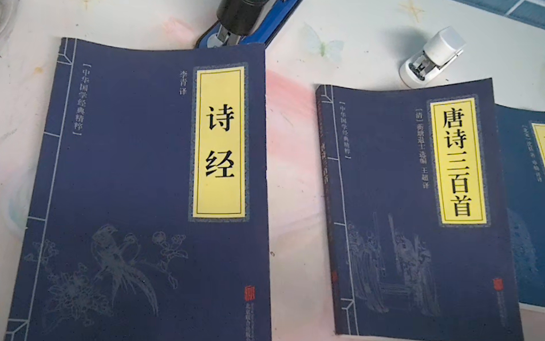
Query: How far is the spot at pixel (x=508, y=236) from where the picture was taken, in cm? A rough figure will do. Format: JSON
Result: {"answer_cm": 28}
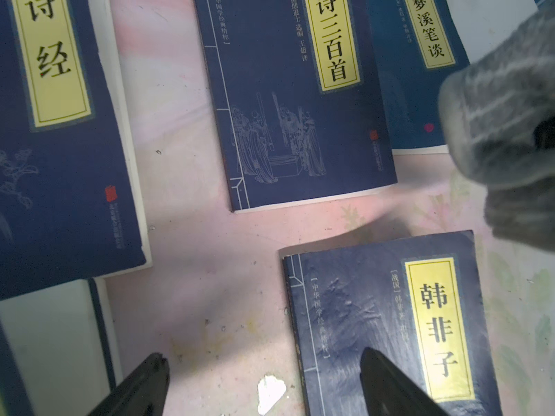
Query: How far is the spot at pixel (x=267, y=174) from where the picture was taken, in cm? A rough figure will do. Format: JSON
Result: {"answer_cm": 16}
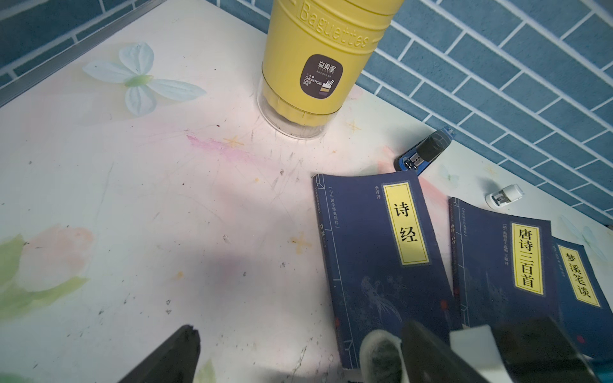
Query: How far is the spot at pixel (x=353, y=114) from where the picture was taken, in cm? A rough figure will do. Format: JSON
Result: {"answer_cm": 36}
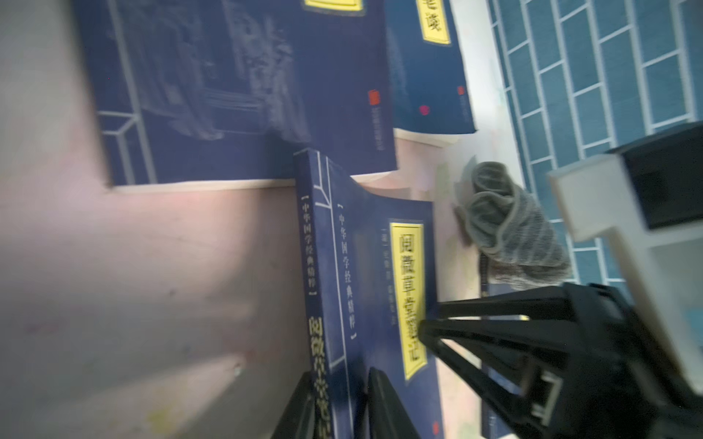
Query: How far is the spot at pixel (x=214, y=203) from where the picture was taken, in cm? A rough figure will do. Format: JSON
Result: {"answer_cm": 10}
